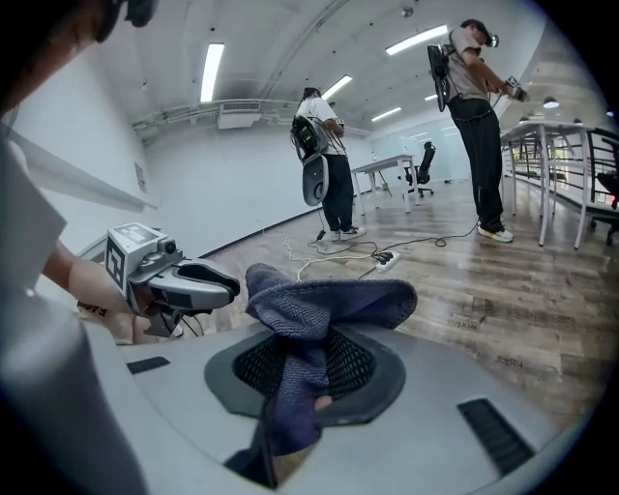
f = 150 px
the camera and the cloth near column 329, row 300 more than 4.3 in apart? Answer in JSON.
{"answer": false}

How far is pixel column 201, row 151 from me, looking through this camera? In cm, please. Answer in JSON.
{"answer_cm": 234.7}

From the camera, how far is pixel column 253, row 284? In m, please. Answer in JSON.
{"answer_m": 0.114}

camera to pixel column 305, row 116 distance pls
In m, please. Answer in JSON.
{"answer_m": 0.970}

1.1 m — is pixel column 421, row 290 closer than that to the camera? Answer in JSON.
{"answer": true}

